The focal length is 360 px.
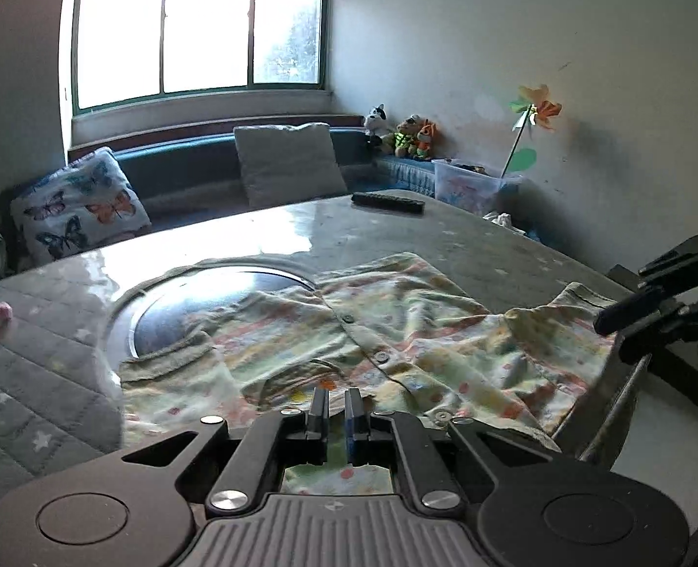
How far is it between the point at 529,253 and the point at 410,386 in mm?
455

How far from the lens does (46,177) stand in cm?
136.3

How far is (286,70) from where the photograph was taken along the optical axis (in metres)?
2.631

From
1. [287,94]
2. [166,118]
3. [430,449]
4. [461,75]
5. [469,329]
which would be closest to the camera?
[430,449]

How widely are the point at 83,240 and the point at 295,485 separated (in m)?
1.540

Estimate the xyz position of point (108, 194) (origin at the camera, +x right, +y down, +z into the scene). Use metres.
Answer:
(-1.097, -0.433, 1.370)

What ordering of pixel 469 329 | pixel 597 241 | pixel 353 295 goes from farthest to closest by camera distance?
1. pixel 597 241
2. pixel 353 295
3. pixel 469 329

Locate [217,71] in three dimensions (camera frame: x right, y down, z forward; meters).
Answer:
(-0.991, -1.661, 2.328)

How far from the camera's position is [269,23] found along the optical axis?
234.7 centimetres

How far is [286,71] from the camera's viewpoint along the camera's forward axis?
263.4 cm

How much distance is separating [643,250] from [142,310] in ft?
5.886

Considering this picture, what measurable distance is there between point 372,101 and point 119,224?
6.362 feet

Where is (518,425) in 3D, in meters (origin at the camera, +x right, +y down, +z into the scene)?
(0.135, 0.110, 0.249)

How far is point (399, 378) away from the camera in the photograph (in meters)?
0.301

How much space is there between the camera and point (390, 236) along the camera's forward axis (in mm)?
635

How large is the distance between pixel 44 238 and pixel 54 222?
91mm

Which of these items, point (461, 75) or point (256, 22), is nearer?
point (461, 75)

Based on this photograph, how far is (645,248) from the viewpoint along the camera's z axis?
1220mm

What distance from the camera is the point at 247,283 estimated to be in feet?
1.519

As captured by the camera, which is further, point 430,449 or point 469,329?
point 469,329

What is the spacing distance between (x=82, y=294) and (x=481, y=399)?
0.519m

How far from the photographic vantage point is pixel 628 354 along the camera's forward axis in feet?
0.514

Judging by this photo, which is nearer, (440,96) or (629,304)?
(629,304)
